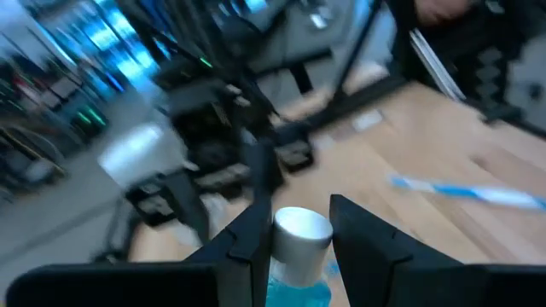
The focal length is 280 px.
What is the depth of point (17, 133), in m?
3.542
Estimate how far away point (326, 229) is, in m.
0.095
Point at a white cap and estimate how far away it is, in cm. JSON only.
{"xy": [302, 228], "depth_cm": 9.2}
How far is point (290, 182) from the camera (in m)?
0.536
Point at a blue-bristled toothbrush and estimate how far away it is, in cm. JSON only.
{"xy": [496, 195], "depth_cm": 35.4}
